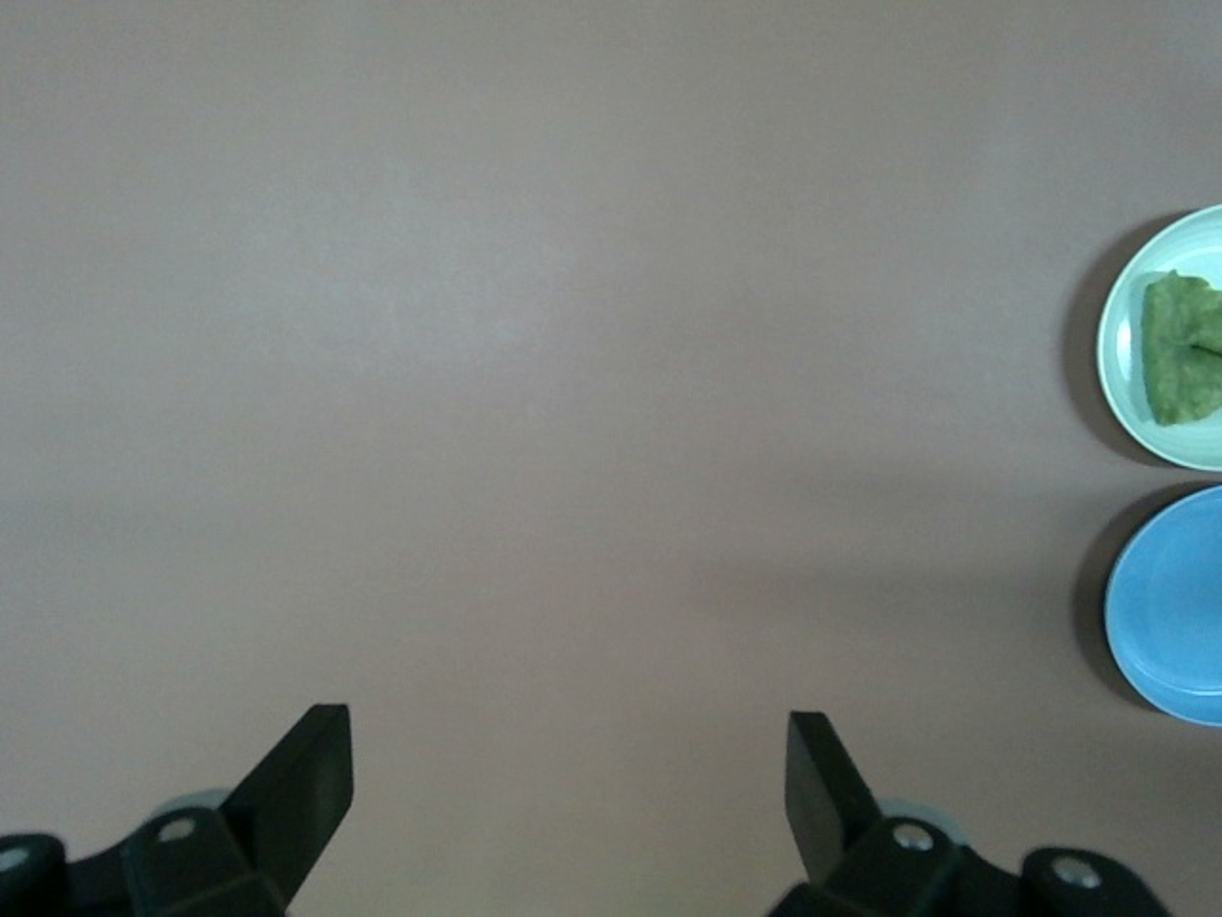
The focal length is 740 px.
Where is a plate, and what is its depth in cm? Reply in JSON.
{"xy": [1165, 587], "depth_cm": 59.5}
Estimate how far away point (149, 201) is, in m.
0.593
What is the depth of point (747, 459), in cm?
60.1
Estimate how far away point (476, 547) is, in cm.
62.0
